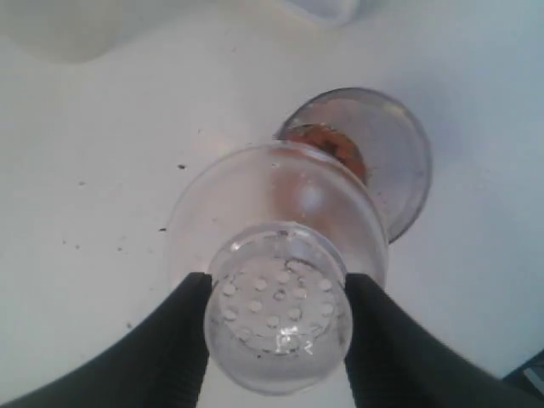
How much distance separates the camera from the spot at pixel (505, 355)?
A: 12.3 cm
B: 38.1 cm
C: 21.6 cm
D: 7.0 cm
B

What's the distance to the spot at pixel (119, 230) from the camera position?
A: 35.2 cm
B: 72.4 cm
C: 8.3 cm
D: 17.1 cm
A

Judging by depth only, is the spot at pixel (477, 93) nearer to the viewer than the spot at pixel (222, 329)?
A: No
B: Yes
A

